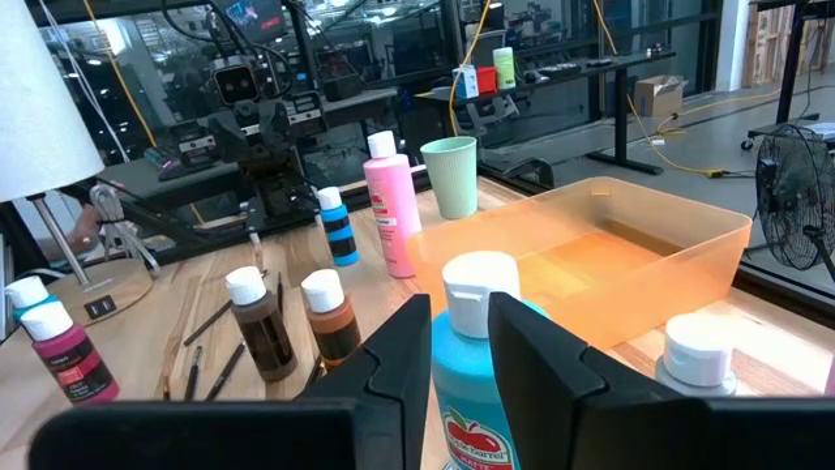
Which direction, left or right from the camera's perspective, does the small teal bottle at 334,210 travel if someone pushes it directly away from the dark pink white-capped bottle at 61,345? right
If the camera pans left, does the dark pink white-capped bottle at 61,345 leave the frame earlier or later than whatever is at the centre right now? later
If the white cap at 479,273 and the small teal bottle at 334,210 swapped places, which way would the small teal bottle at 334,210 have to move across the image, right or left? right
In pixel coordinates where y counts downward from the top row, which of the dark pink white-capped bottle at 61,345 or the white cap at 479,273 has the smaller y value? the white cap
